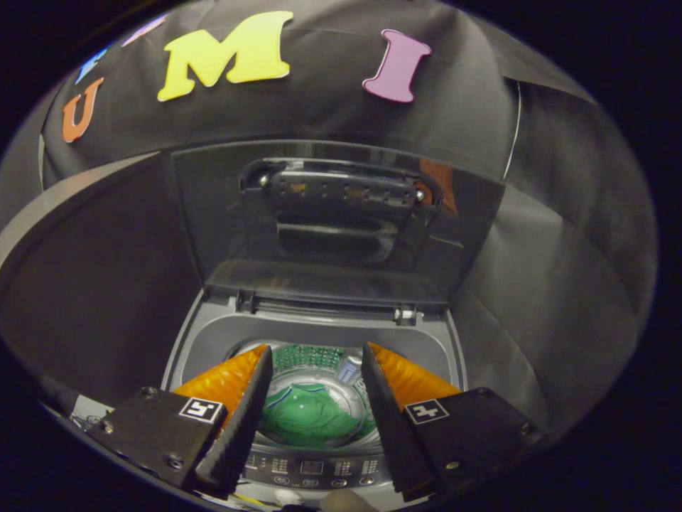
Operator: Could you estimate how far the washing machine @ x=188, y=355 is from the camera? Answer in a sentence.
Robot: Relative to the camera, the washing machine @ x=188, y=355 sits at a depth of 21.6 cm.
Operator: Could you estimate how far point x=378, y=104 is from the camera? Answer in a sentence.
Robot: Relative to the camera, point x=378, y=104 sits at a depth of 44.5 cm.
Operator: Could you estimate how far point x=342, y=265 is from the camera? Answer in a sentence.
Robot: Relative to the camera, point x=342, y=265 sits at a depth of 27.3 cm.
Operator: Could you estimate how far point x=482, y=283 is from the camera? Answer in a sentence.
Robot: Relative to the camera, point x=482, y=283 sits at a depth of 55.6 cm.
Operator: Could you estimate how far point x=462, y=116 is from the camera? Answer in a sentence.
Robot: Relative to the camera, point x=462, y=116 sits at a depth of 43.2 cm.
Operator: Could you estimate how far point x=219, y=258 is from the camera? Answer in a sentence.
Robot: Relative to the camera, point x=219, y=258 sits at a depth of 25.9 cm.
